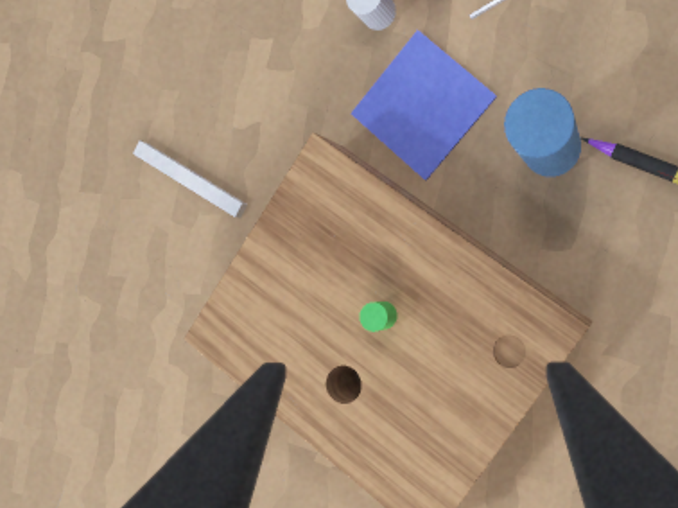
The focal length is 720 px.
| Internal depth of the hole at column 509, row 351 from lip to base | 4 mm |
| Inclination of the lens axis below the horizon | 68 deg |
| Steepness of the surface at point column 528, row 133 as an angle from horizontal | 0 deg |
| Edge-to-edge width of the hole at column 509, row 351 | 18 mm |
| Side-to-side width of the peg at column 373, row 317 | 16 mm |
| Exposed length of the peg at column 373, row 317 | 19 mm |
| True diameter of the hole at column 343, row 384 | 22 mm |
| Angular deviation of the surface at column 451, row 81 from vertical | 90 deg |
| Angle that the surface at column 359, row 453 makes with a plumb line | 90 deg |
